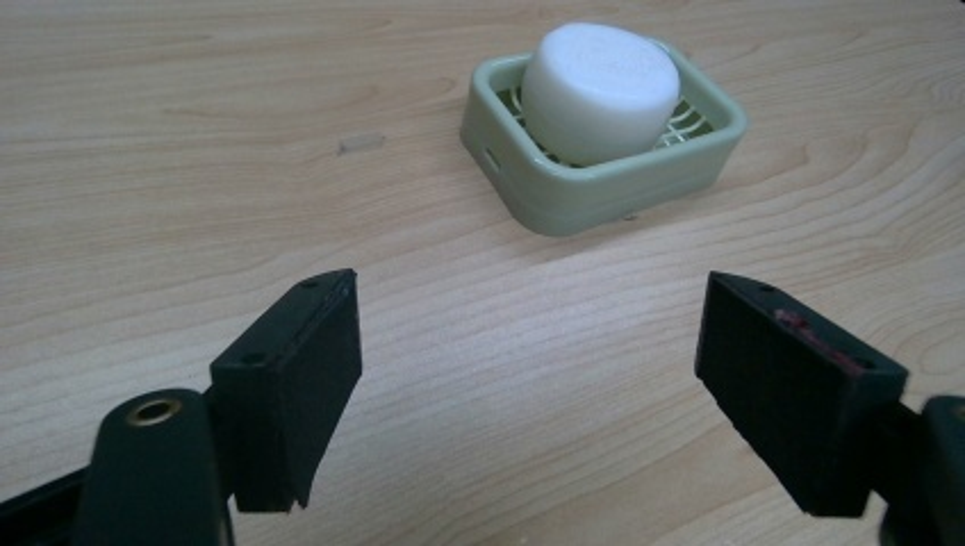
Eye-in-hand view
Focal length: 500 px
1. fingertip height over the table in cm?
around 6.9 cm
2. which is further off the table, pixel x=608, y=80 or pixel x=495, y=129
pixel x=608, y=80
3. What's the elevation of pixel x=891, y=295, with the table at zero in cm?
around 0.0 cm
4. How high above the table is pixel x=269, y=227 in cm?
around 0.0 cm
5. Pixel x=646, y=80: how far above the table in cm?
around 5.3 cm
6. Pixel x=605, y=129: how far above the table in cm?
around 4.1 cm
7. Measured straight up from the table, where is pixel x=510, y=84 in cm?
around 2.3 cm
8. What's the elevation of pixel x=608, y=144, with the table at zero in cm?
around 3.5 cm
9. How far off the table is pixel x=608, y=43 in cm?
around 5.3 cm
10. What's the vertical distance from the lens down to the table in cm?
around 16.5 cm
